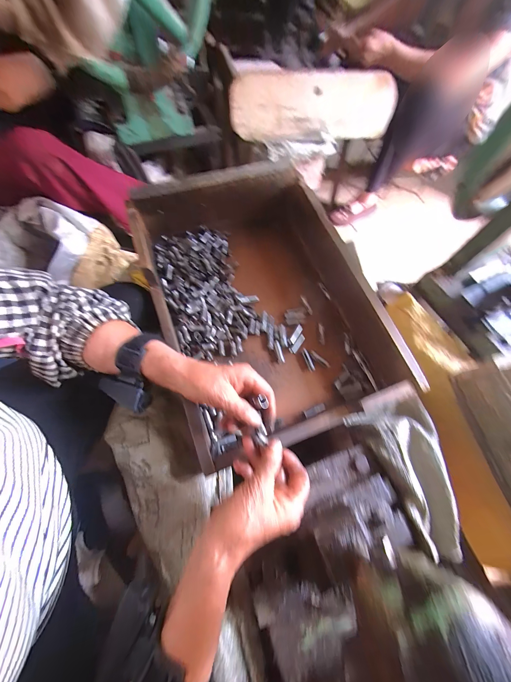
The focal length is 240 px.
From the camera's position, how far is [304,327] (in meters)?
0.443

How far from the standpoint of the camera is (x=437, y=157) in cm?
104.5

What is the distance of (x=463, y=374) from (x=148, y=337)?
517mm

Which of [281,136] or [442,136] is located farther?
[442,136]

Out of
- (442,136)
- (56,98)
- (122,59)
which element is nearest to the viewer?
(122,59)

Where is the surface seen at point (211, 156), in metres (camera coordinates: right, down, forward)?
(-0.150, -0.621, 0.809)

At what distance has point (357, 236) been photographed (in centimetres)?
116.8

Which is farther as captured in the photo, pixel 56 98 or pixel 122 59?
pixel 56 98

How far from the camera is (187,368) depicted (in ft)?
0.961

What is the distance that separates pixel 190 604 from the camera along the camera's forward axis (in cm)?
20.7

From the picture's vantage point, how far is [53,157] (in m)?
0.578

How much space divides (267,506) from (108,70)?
87.6 cm

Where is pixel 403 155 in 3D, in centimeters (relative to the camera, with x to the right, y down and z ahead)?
(63.8, -80.0, 103.5)

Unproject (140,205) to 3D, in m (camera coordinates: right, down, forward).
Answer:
(-0.198, -0.231, 0.411)

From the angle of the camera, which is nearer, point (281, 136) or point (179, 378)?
point (179, 378)

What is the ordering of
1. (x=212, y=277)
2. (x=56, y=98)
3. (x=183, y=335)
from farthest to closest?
(x=56, y=98)
(x=212, y=277)
(x=183, y=335)

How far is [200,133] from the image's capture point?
0.748 metres

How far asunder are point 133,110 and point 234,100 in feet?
0.890

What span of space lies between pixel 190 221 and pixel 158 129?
0.485m

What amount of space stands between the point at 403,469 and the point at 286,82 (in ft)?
3.267

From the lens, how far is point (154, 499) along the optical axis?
0.336 metres

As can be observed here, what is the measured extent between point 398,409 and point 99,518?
1.997ft

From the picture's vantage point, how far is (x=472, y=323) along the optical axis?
0.469 meters
